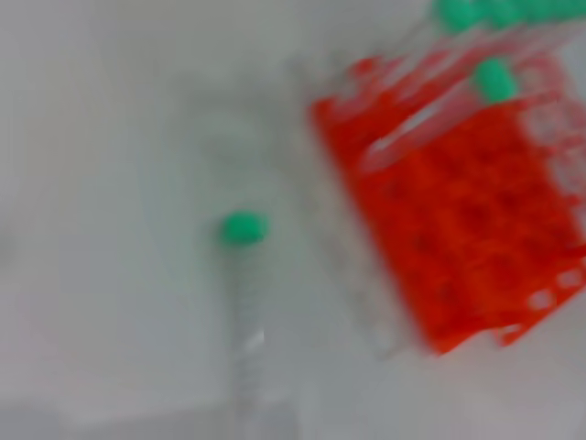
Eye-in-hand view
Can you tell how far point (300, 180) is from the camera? Approximately 33.4 cm.
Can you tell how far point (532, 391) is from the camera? Approximately 38.9 cm.
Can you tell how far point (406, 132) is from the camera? Approximately 29.1 cm.
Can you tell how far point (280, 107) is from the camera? Approximately 34.4 cm.
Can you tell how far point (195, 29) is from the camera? Approximately 32.9 cm.
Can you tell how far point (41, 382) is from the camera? Approximately 22.7 cm.
